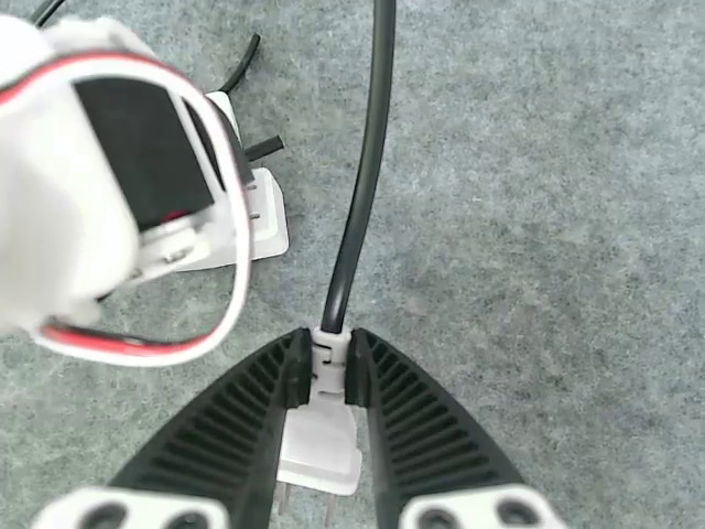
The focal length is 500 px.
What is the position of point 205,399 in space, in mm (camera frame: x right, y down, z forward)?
(-31, 26, 98)

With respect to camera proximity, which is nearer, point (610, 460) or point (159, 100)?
point (159, 100)

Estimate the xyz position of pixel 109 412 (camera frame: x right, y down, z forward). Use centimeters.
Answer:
(-9.8, 5.7, 19.2)

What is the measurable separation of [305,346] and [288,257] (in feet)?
0.27

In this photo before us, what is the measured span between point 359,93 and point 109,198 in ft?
0.47

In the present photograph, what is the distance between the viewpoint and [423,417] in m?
0.10

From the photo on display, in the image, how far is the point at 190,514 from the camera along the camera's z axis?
0.07 meters

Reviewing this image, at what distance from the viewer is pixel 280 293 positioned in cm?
20.0

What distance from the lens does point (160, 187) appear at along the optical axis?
100 millimetres

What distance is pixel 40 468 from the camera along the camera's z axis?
7.45 inches

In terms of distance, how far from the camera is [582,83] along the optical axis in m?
0.21

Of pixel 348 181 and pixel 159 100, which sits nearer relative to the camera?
pixel 159 100

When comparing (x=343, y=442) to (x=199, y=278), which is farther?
(x=199, y=278)

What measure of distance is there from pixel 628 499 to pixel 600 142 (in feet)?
0.46

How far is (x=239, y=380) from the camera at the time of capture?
0.11m

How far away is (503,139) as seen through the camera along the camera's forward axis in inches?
8.24

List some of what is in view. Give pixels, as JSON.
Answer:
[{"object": "socket", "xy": [262, 215]}]

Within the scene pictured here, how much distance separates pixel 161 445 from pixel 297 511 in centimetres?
11.8
